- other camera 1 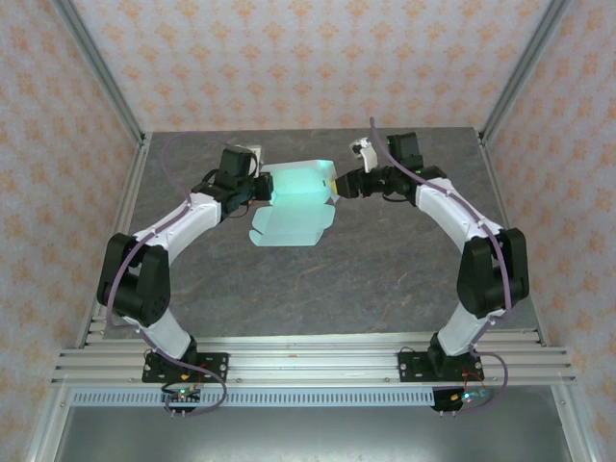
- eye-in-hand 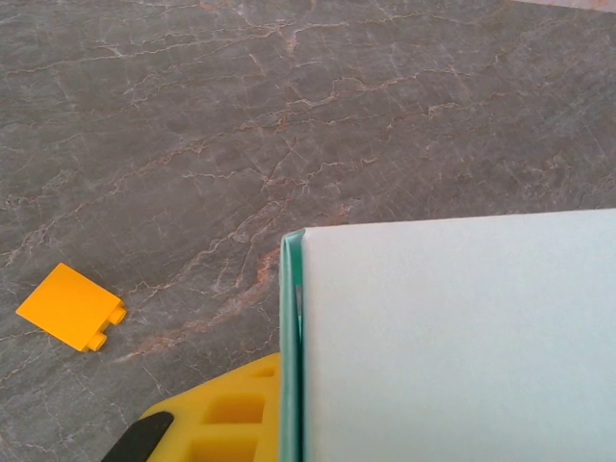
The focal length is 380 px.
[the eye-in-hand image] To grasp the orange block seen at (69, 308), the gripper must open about 40 mm.
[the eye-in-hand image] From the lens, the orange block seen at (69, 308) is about 197 mm away.
